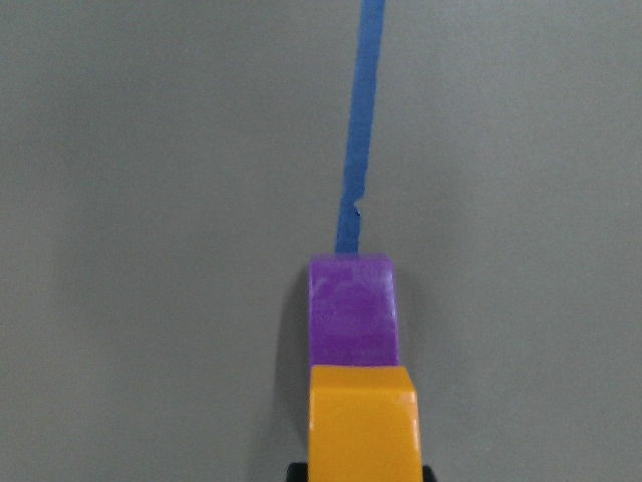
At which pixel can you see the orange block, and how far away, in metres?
[361,423], 0.131 metres

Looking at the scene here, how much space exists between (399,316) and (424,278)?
0.064 feet

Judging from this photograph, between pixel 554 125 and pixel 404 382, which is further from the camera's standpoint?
pixel 554 125

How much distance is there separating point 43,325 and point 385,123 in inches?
6.67

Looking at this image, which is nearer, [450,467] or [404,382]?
[404,382]

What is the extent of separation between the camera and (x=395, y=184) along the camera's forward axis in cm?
19.7

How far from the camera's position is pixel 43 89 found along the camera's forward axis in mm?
197

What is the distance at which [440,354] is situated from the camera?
0.197 metres

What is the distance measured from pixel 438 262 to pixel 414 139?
53mm

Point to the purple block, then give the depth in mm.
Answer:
(351, 312), 169 mm

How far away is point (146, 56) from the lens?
197 millimetres

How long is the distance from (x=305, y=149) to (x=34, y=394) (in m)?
0.156

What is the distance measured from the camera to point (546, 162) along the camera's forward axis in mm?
196

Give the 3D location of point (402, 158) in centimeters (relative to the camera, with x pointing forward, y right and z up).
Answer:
(19.7, 3.4, 3.4)

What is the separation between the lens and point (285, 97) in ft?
0.645

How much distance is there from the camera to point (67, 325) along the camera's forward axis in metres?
0.198

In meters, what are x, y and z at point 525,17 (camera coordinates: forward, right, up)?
(0.195, 0.086, 0.094)

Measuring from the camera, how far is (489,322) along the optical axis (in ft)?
0.646
